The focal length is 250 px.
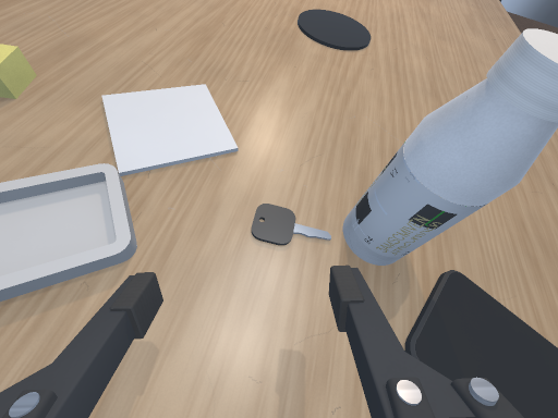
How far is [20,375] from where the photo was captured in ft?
0.360

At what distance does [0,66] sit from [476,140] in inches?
11.30

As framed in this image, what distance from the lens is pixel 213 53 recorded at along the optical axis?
0.266 m

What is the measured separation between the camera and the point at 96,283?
0.438 ft

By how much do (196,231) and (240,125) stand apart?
0.104 metres

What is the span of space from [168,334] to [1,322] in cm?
7.5

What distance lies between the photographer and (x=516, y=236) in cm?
20.2

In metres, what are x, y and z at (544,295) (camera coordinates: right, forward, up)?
(0.186, 0.177, -0.061)

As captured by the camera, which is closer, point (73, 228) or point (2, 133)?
point (73, 228)

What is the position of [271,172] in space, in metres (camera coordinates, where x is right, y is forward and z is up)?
(-0.005, 0.194, 0.028)

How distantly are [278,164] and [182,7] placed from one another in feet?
0.872

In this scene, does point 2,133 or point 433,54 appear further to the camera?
point 433,54

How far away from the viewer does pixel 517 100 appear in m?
0.079

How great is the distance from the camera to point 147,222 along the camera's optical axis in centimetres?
15.6

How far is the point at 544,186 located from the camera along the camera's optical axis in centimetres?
24.2

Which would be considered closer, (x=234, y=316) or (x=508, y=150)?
(x=508, y=150)

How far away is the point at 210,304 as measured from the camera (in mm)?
138
